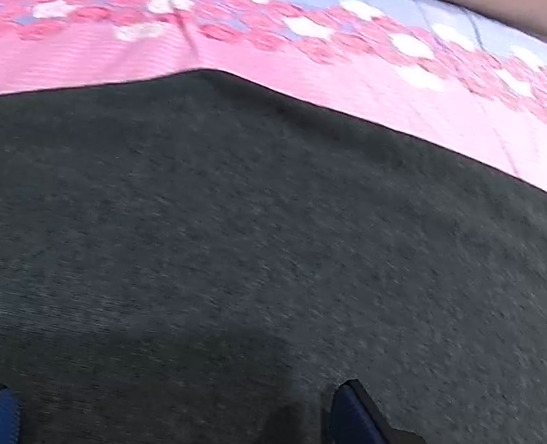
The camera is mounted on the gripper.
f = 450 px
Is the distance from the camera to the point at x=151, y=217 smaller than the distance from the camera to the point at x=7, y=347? nope
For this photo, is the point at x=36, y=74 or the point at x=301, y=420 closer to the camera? the point at x=301, y=420
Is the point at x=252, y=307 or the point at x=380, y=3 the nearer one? the point at x=252, y=307
